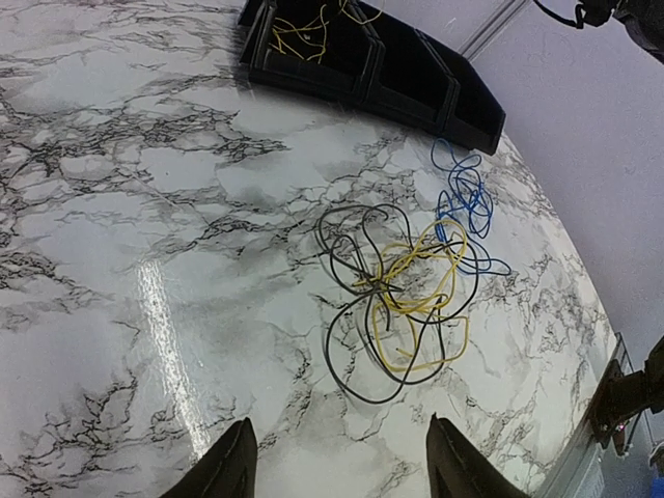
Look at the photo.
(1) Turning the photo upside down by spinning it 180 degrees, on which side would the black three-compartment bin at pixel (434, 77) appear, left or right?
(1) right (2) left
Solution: 2
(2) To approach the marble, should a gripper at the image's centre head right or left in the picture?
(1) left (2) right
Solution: 1
